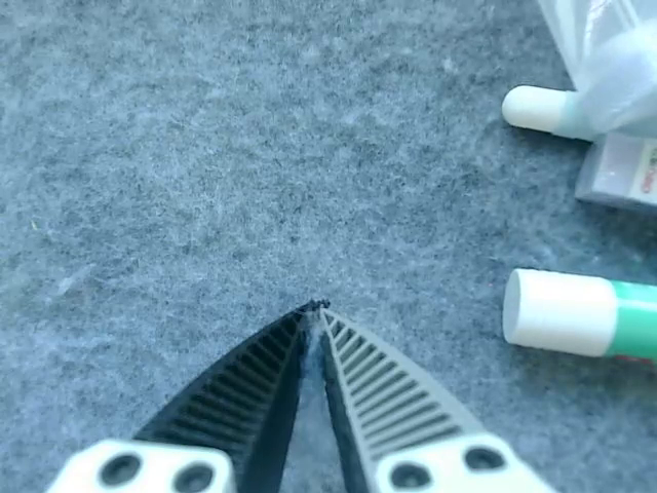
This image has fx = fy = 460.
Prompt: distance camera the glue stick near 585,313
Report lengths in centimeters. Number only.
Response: 10.8

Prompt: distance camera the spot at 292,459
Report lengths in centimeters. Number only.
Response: 13.3

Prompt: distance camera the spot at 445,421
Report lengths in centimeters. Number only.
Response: 8.2

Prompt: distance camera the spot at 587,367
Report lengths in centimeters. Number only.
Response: 12.3

